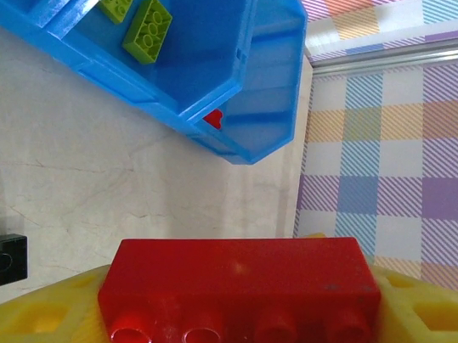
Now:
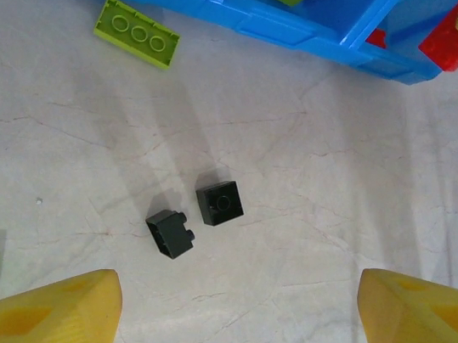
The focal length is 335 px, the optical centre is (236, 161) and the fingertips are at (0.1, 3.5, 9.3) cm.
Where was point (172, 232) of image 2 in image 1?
out of view
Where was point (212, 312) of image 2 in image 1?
out of view
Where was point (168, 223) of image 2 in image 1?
out of view
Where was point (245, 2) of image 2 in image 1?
[90, 46]
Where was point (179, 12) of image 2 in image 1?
[5, 28]
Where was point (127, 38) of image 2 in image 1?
out of view
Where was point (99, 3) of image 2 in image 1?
out of view
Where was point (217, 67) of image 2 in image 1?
[41, 100]
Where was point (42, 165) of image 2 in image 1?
out of view
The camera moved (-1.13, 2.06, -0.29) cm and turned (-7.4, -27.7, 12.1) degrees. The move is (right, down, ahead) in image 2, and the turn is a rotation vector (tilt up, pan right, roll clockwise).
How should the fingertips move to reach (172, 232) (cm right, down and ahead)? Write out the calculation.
Same point in image 1: out of view, so can't triangulate
Depth by eye ≈ 25.5 cm
Right of the camera = (x − centre x) × depth ÷ focal length = (172 − 236) × 25.5 ÷ 335 = -4.9 cm
Down from the camera = (y − centre y) × depth ÷ focal length = (232 − 161) × 25.5 ÷ 335 = 5.4 cm
From the fingertips = (right, down, depth) − fingertips = (-4.9, 5.4, 25.5) − (0.1, 3.5, 9.3) = (-5.0, 1.9, 16.2) cm
If I closed now, would that point be between the fingertips? no
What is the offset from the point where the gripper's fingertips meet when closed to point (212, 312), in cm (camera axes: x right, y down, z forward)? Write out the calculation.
Same point in image 1: out of view, so can't triangulate
Depth by eye ≈ 30.1 cm
Right of the camera = (x − centre x) × depth ÷ focal length = (212 − 236) × 30.1 ÷ 335 = -2.2 cm
Down from the camera = (y − centre y) × depth ÷ focal length = (312 − 161) × 30.1 ÷ 335 = 13.6 cm
From the fingertips = (right, down, depth) − fingertips = (-2.2, 13.6, 30.1) − (0.1, 3.5, 9.3) = (-2.3, 10.1, 20.8) cm
If I closed now, would that point be between the fingertips? no
